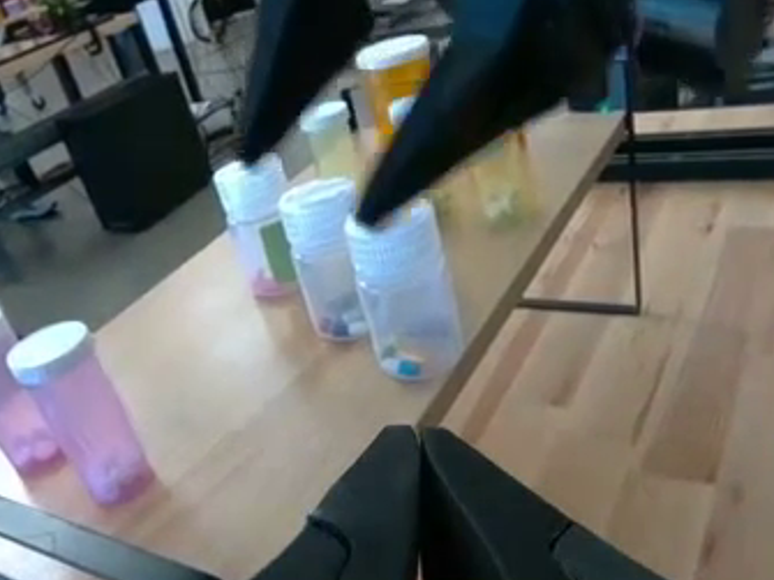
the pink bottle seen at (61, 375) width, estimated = 0.022 m
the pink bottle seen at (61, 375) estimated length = 0.064 m
